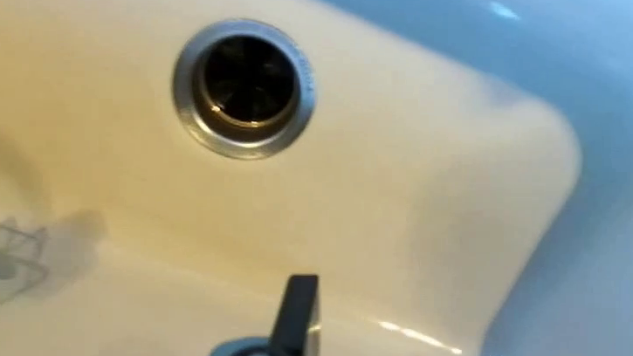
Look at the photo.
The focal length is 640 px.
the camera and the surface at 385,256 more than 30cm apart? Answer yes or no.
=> yes
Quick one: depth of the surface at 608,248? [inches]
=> 21.1
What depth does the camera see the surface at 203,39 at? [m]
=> 0.518
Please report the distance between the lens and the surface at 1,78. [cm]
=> 52.1
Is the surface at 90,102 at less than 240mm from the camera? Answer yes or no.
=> no
